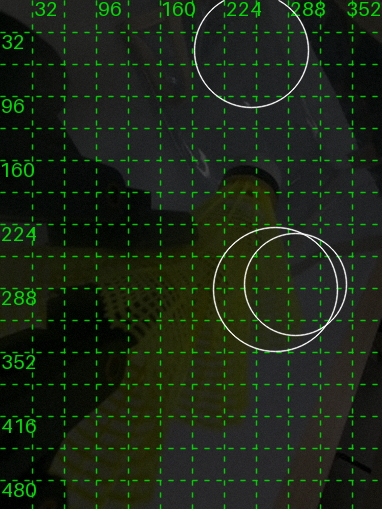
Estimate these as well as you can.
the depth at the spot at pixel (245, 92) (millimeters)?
326
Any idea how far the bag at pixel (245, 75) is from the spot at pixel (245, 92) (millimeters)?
20
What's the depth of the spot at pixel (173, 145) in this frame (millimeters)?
267
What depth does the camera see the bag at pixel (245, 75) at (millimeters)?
329
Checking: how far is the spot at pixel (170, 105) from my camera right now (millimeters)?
262
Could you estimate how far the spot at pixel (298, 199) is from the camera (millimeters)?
371
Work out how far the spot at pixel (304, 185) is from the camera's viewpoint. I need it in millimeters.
380
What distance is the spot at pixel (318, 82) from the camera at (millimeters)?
420
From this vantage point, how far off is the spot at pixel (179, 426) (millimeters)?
255
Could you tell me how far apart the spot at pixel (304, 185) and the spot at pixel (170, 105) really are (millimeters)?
189
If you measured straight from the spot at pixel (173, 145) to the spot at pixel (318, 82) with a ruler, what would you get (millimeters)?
268
